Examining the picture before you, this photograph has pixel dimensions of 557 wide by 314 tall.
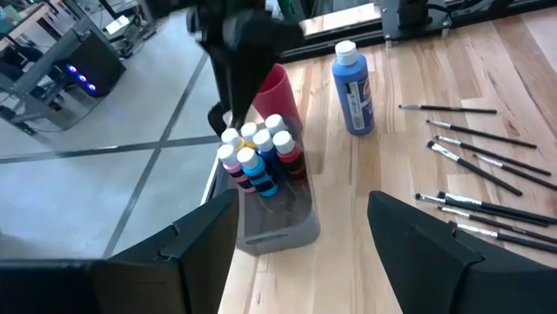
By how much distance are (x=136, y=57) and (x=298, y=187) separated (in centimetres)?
373.2

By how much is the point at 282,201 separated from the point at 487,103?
36.3 cm

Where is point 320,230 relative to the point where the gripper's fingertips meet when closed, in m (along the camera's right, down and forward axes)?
(0.049, 0.084, 0.299)

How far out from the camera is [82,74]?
2.861 m

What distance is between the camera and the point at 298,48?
707 mm

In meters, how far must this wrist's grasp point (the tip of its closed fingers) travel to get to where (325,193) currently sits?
0.347

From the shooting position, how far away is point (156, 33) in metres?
3.703

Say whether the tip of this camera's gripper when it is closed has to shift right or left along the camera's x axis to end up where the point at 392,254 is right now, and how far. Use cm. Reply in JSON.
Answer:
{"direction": "right", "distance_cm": 2.5}

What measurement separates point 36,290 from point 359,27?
0.729m

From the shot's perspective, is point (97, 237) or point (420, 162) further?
point (97, 237)

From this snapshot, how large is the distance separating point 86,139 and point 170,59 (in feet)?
3.898

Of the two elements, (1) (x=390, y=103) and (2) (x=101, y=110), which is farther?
(2) (x=101, y=110)

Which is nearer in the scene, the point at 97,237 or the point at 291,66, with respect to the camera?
the point at 291,66

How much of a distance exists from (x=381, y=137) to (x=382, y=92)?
10.9cm

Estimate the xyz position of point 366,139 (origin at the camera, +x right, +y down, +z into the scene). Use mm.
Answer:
(149, -35, 484)

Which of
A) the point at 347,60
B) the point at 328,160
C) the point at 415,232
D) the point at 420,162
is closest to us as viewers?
the point at 415,232

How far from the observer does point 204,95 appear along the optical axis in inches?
93.97

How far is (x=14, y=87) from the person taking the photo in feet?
8.284

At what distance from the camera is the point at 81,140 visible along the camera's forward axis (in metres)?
2.657

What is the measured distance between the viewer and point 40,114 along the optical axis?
9.197ft

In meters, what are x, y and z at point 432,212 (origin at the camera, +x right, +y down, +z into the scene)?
(0.203, 0.070, 0.375)

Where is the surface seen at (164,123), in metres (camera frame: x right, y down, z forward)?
(-0.969, -0.302, 2.346)

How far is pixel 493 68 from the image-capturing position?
0.480m

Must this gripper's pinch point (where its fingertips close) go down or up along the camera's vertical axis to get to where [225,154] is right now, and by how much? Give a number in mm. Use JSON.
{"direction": "up", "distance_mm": 27}

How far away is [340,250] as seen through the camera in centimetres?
38.8

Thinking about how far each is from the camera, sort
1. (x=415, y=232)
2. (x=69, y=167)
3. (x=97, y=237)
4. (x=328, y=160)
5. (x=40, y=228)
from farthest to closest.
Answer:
1. (x=69, y=167)
2. (x=40, y=228)
3. (x=97, y=237)
4. (x=328, y=160)
5. (x=415, y=232)

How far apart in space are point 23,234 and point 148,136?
1.145 meters
